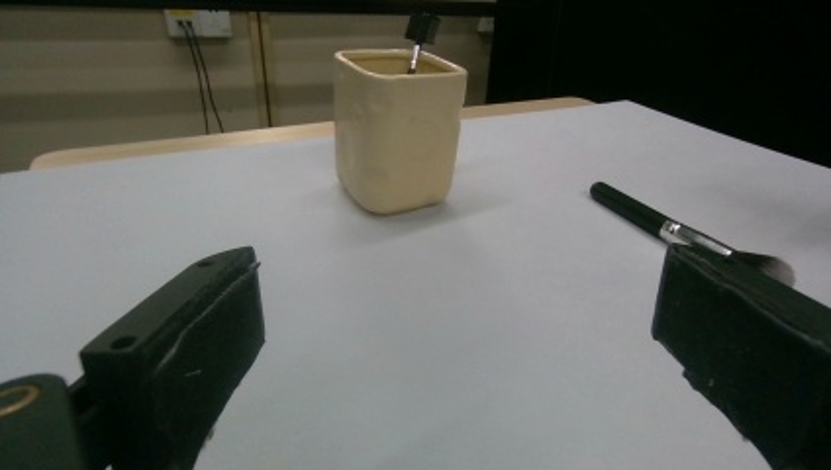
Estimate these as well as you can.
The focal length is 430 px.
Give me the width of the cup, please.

About 0.095 m.

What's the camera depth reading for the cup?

About 0.284 m.

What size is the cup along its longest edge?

About 0.134 m.

